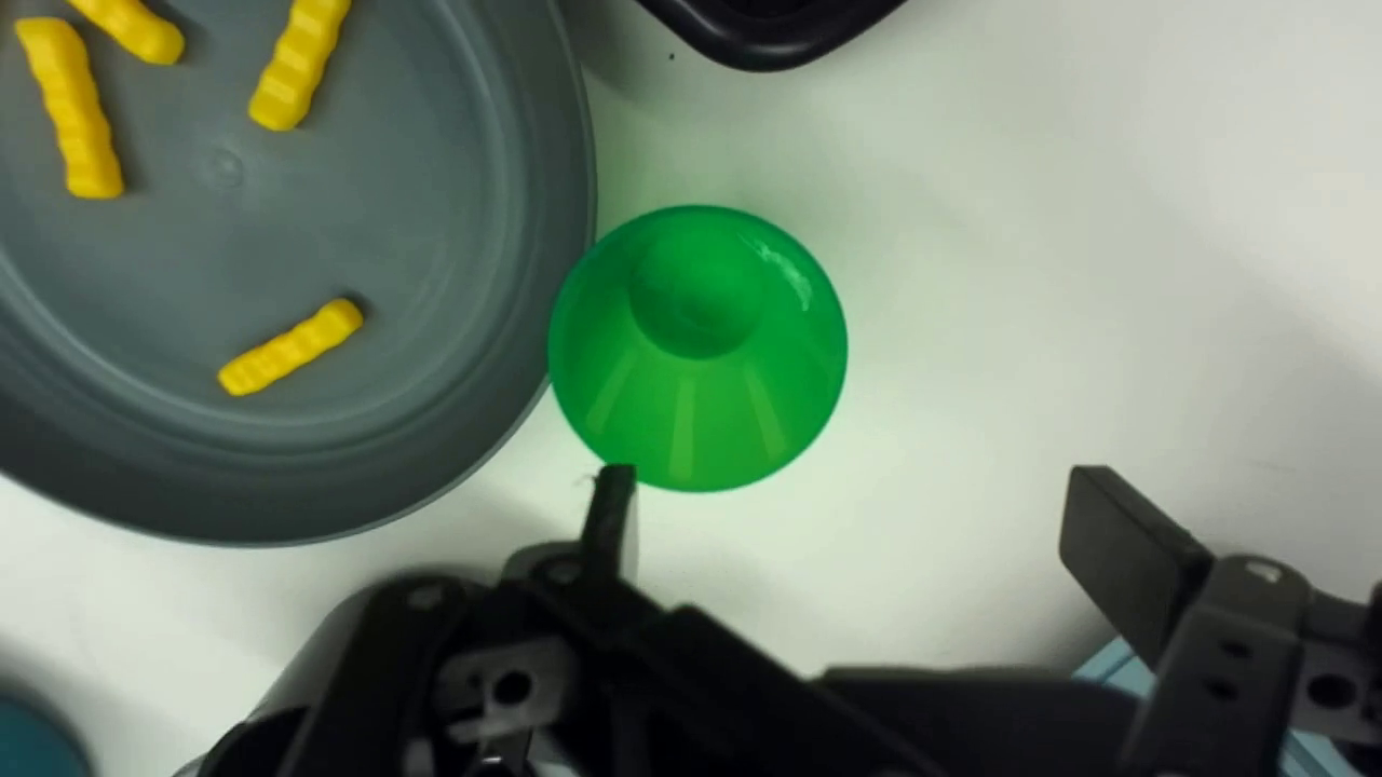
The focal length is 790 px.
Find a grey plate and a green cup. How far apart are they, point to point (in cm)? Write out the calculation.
Grey plate: pixel (433, 247), depth ≈ 27.0 cm
Green cup: pixel (699, 433), depth ≈ 23.1 cm
Gap in the image plane ≈ 10.9 cm
Depth gap = 27.0 - 23.1 = 3.9 cm
Total distance = sqrt(gap in the image plane^2 + depth gap^2) = sqrt(10.9^2 + 3.9^2) = 11.6 cm
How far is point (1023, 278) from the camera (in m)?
0.273
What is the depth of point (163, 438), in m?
0.285
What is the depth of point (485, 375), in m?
0.274
